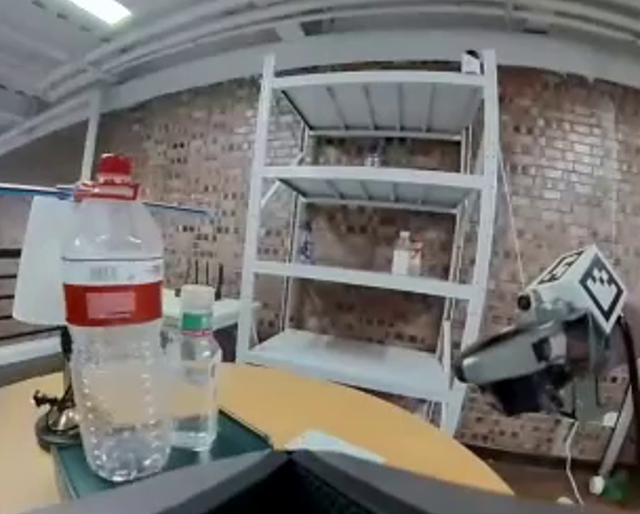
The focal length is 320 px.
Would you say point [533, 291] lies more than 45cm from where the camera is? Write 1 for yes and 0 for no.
0

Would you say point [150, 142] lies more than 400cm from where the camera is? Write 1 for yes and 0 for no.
0

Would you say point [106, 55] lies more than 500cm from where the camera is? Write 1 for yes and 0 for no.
0

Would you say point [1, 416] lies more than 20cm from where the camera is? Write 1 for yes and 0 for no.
1

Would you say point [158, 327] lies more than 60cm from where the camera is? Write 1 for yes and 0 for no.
0

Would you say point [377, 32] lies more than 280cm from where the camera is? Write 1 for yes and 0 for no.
0

